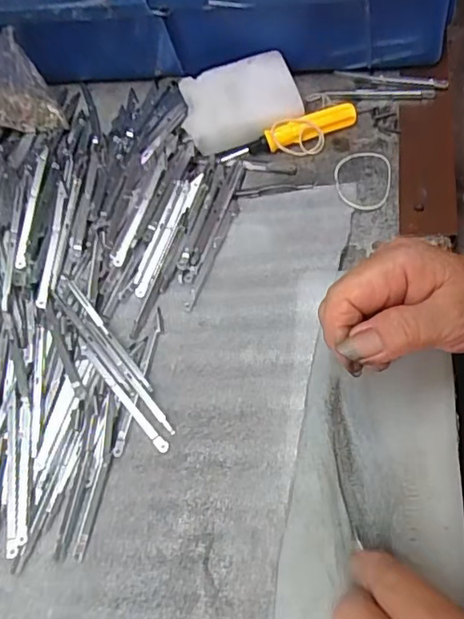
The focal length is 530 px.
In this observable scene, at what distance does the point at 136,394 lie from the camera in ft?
1.06

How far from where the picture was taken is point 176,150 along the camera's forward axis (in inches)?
16.11

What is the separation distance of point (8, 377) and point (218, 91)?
239mm

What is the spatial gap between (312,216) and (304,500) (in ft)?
0.62

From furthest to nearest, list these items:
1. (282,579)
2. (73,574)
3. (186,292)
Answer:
(186,292)
(73,574)
(282,579)

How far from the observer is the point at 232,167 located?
0.40 meters

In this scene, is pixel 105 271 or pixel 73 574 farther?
pixel 105 271

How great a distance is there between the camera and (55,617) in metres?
0.28

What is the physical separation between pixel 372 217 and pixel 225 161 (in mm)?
117

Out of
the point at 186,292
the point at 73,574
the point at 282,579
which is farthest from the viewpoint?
the point at 186,292

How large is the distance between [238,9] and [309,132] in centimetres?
9.0

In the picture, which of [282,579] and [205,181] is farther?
[205,181]

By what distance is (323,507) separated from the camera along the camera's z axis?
0.26 m

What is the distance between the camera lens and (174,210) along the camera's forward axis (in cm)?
37.5

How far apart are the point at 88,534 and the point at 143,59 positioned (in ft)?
1.15

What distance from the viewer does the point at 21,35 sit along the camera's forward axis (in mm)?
431

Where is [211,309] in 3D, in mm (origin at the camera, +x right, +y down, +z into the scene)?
(-9, 2, 344)

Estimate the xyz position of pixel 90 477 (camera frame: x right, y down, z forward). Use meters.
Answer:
(-0.075, 0.096, 0.308)

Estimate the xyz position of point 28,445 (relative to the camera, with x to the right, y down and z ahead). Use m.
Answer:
(-0.108, 0.078, 0.316)

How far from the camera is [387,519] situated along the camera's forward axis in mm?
248

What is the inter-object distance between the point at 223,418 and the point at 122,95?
291mm

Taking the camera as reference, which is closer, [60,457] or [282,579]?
[282,579]

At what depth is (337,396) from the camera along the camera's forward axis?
290 millimetres
